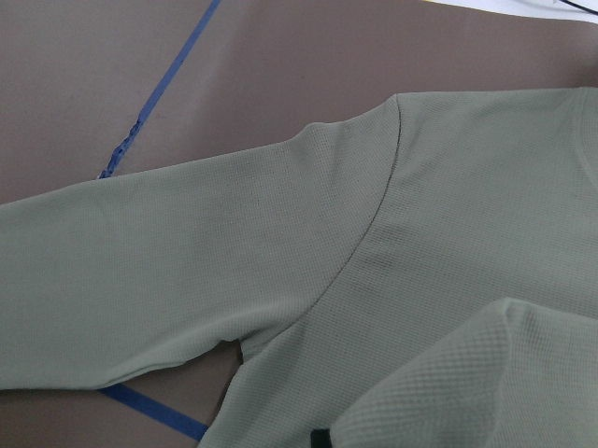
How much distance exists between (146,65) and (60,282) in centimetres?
21.4

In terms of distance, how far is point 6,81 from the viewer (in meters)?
0.422

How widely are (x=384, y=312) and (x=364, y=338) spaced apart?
0.022m

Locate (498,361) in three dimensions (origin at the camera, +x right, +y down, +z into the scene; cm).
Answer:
(9.4, 6.6, 20.6)

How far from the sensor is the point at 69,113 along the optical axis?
1.293 ft

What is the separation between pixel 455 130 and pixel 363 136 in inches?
2.79

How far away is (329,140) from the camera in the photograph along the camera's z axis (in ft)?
1.137

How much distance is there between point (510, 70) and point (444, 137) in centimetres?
8.8

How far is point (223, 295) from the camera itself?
11.90 inches

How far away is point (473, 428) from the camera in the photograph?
20.7cm

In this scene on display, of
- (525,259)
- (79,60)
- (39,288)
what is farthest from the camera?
(79,60)

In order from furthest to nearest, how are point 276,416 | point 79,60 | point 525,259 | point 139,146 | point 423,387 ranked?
point 79,60 > point 139,146 > point 525,259 > point 276,416 > point 423,387

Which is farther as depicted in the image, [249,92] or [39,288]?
[249,92]

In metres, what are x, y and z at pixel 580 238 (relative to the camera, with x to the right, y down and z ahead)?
(0.189, 0.011, 0.290)

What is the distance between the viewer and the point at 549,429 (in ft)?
0.742

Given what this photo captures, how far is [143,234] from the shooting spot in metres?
0.331

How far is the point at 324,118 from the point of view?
1.174 ft

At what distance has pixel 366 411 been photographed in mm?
187

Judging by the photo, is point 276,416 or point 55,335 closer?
point 276,416

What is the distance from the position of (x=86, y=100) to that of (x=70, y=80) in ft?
0.112

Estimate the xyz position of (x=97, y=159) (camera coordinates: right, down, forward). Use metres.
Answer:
(-0.173, -0.054, 0.368)

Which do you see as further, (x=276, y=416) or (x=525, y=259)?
(x=525, y=259)

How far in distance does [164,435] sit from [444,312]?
0.632 ft
